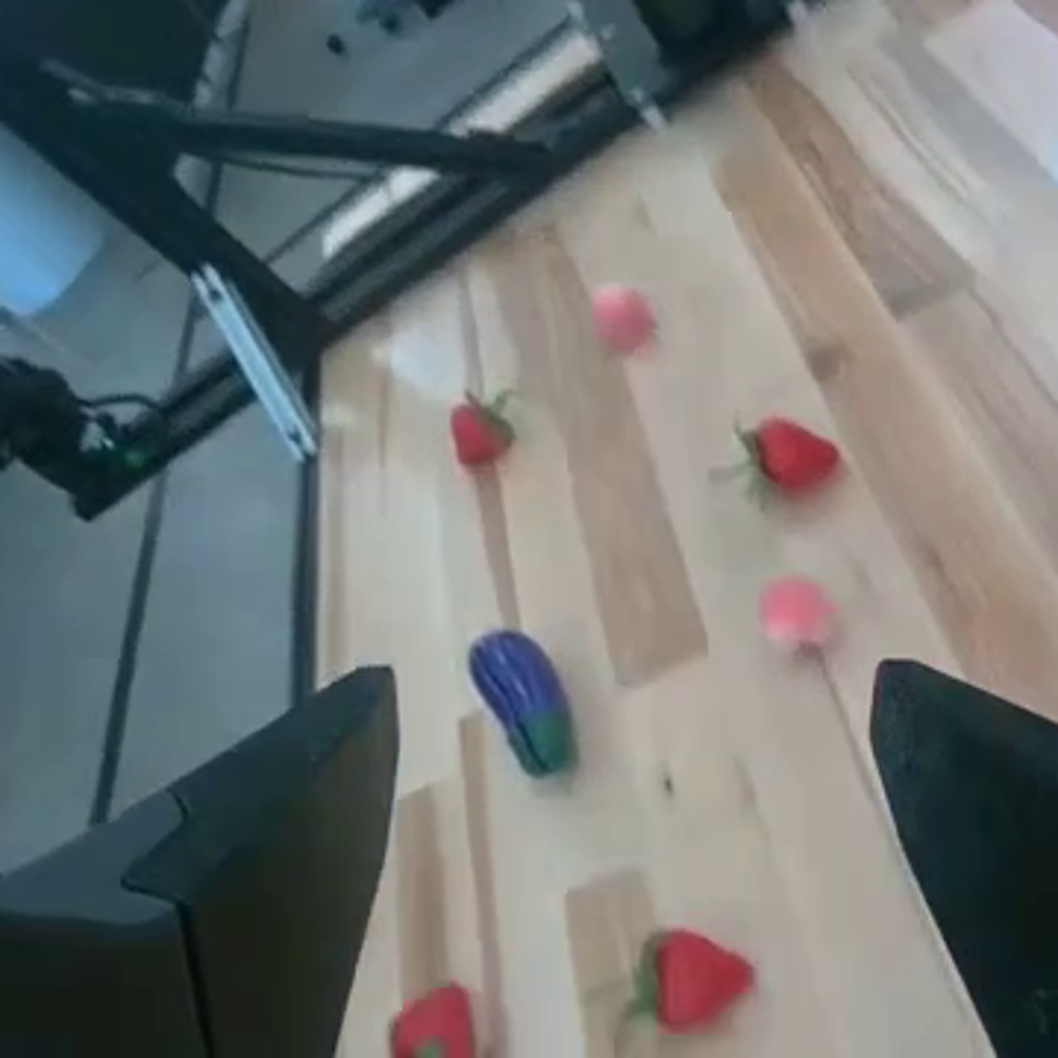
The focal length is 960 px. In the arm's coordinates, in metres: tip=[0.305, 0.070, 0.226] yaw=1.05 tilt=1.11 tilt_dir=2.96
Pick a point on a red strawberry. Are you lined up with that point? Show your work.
Red strawberry: pixel (442, 1009)
Going straight down, the gripper lands at: (1052, 1032)
Gap right in the picture ~ -0.214 m
Gap up in the picture ~ 0.025 m
Picture right, in the arm's axes = (cos(yaw), sin(yaw)) = (cos(1.05), sin(1.05)) = (0.498, 0.867)
Picture up, in the arm's axes = (-sin(yaw), cos(yaw)) = (-0.867, 0.498)
Move = gap right * picture right + gap up * picture up = -0.214 * (0.498, 0.867) + 0.025 * (-0.867, 0.498) = (-0.128, -0.173) m
New position = tip + move = (0.305, 0.070) + (-0.128, -0.173) = (0.177, -0.103) m
Distance to move = sqrt((-0.128)**2 + (-0.173)**2) = 0.215 m
Lined up (within 0.02 m)? 0.215 >= 0.02, so no
